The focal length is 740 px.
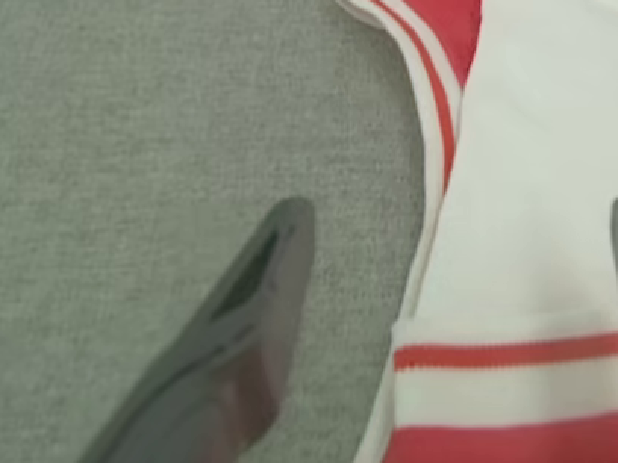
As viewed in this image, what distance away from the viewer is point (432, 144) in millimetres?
154

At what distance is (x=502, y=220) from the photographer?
0.465ft

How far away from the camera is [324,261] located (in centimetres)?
14.8

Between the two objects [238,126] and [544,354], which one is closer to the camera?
[544,354]

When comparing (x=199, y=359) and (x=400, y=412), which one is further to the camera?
(x=400, y=412)

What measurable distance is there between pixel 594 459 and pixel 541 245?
4.2cm

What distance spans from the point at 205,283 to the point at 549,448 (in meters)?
0.071

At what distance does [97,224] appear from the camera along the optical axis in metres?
0.157

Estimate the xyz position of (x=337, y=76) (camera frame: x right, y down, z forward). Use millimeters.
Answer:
(7, -38, 177)

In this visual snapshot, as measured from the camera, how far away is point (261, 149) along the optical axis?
165 millimetres

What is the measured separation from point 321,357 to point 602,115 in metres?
0.083

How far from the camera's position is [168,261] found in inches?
5.94

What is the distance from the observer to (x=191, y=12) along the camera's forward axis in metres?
0.196

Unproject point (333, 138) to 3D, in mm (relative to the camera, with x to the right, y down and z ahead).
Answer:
(6, -21, 165)

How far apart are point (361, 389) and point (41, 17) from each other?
0.433ft

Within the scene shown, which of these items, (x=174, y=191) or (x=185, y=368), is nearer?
(x=185, y=368)

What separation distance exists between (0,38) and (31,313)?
83mm

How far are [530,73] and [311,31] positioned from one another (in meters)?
0.058

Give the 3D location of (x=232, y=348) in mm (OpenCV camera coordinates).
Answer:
(-8, 13, 87)

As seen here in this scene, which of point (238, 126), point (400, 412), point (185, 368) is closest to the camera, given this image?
point (185, 368)

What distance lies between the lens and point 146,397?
3.21 inches

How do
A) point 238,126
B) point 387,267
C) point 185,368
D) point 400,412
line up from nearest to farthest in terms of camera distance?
1. point 185,368
2. point 400,412
3. point 387,267
4. point 238,126

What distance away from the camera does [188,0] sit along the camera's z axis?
0.655 feet
